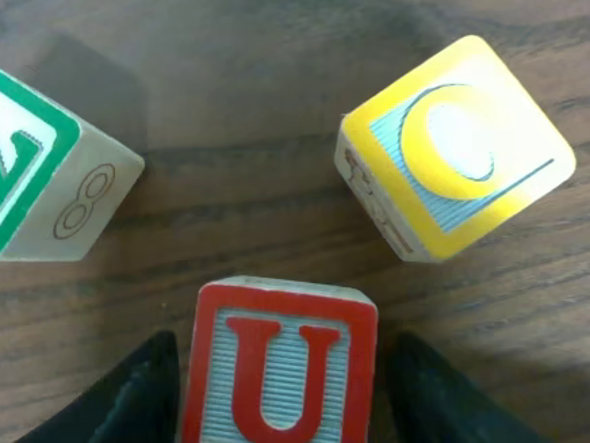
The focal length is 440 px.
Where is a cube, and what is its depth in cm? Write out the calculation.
Position in the image: (284, 333)
Endpoints: (191, 357), (373, 376)
Apparent size = sqrt((373 - 191)^2 + (376 - 357)^2) = 183 px
Actual size ≈ 3.2 cm
Depth = focal length * actual size / apparent size = 440 * 3.2 / 183 = 7.7 cm
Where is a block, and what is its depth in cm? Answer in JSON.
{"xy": [16, 175], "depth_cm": 7.9}
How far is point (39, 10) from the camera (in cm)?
11.6
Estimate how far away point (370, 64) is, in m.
0.107
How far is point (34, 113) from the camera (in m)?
0.080
